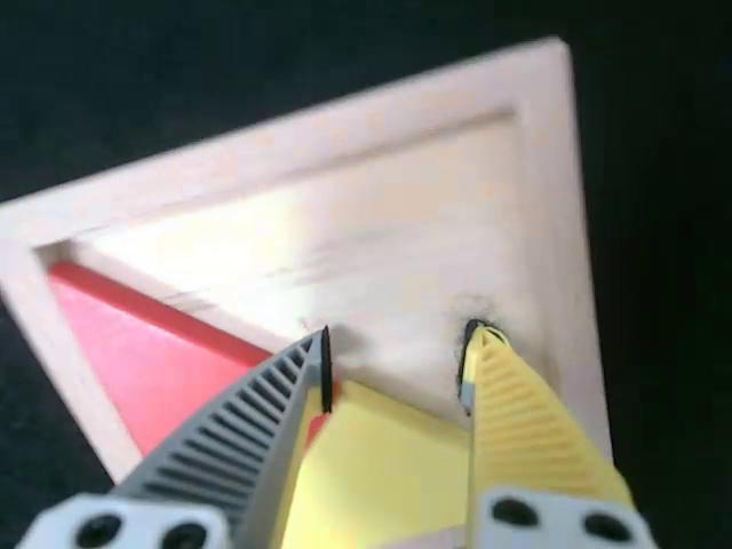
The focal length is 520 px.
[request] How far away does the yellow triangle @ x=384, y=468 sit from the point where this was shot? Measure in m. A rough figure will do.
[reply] 0.13 m
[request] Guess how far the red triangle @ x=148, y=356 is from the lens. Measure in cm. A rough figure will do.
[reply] 12 cm
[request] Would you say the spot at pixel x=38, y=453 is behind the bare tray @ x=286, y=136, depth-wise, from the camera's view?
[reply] yes
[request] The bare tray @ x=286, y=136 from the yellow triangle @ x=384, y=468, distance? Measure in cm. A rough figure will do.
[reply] 9 cm
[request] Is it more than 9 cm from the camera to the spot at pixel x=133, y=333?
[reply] yes
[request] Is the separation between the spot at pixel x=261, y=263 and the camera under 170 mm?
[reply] yes
